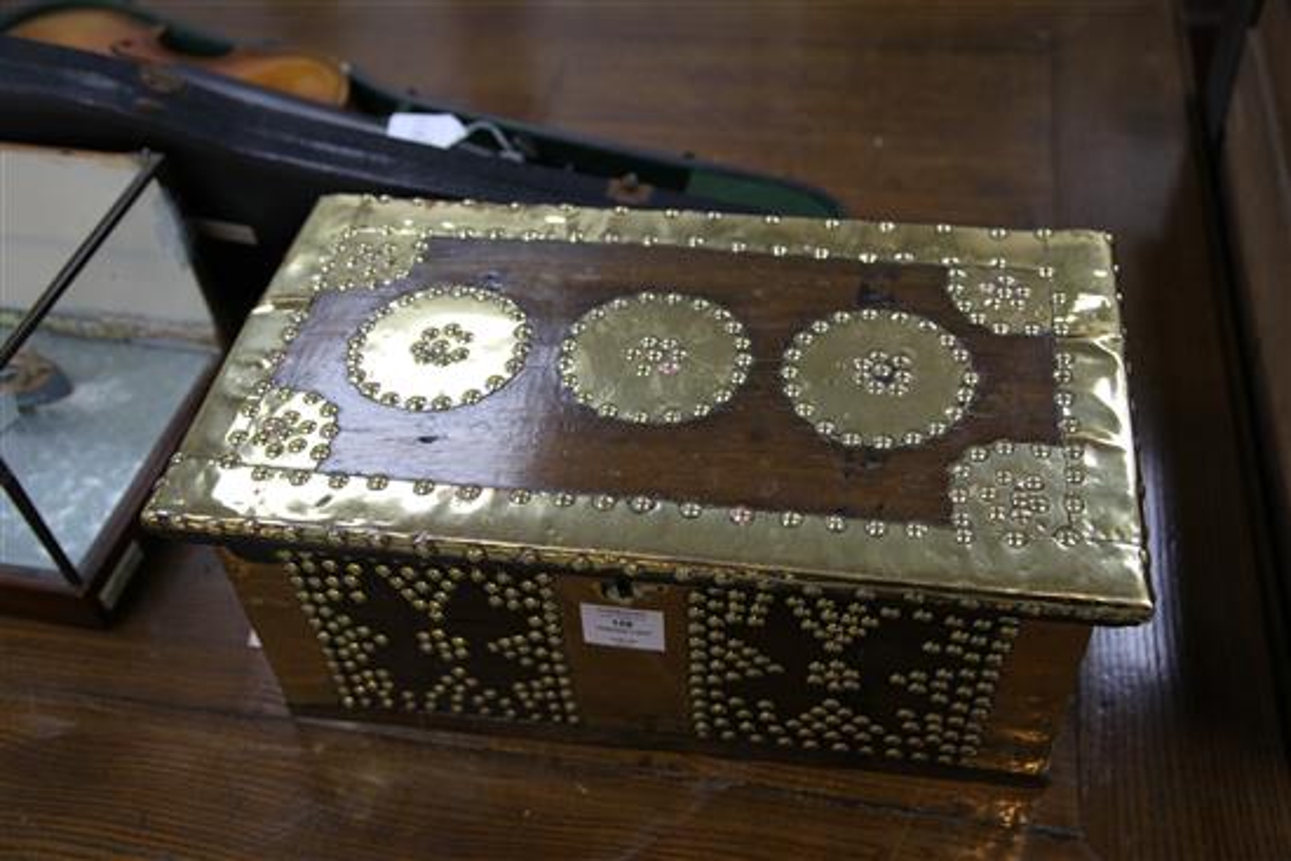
Q: Determine the distance from the wooden chest lid at (688, 402) to the wooden box front panel at (677, 686). Use centimetres. Don't use digits.
A: sixteen centimetres
Q: How far does the wooden box front panel at (677, 686) extend at its longest in centimetres? Don't use digits.
A: forty-five centimetres
Q: Longest dimension, the circular brass rosette at (656, 357) vs the wooden chest lid: which is greater?
A: the wooden chest lid
Q: Depth of the circular brass rosette at (656, 357) from the viewer in centimetres? Don't use digits.
A: one hundred eight centimetres
